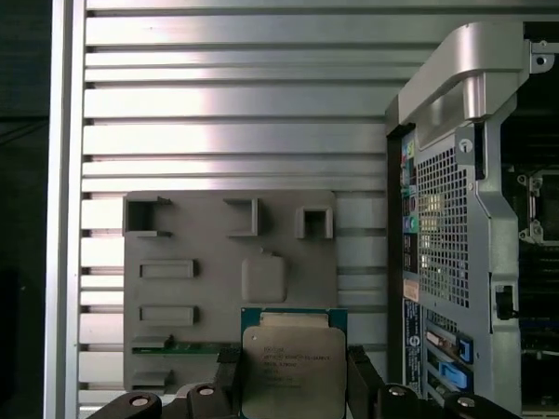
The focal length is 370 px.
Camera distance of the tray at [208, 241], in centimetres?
approx. 38 cm
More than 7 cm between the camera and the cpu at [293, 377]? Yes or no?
yes
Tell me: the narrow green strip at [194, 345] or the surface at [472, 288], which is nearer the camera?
the surface at [472, 288]
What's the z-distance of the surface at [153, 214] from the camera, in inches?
approx. 15 in
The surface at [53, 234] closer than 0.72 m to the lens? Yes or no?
yes
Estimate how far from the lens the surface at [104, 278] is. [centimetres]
approx. 38 cm
